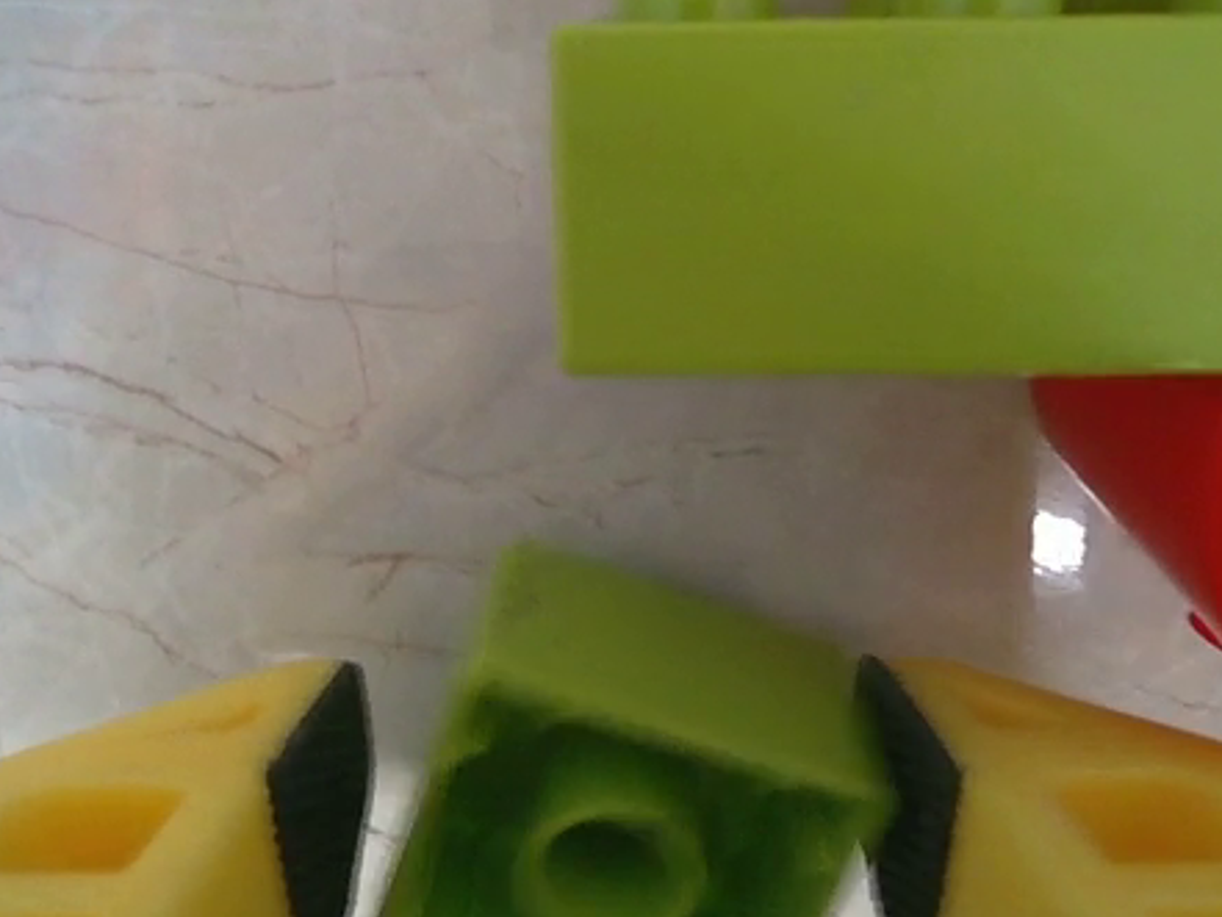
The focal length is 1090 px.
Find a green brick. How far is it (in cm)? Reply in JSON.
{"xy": [658, 785], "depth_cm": 7.9}
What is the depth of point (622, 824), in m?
0.085
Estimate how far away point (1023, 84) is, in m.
0.056
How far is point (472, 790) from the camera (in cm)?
8.2
